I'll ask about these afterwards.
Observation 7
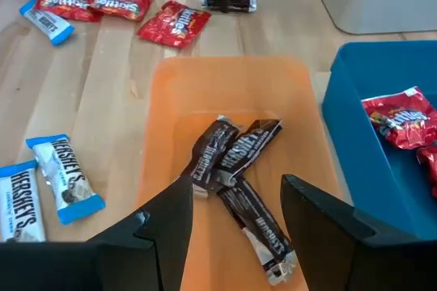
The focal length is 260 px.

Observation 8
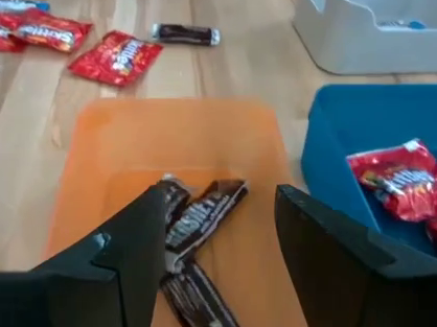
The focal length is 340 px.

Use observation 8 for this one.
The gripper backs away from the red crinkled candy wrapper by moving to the left.
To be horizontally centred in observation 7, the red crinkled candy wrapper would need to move left.
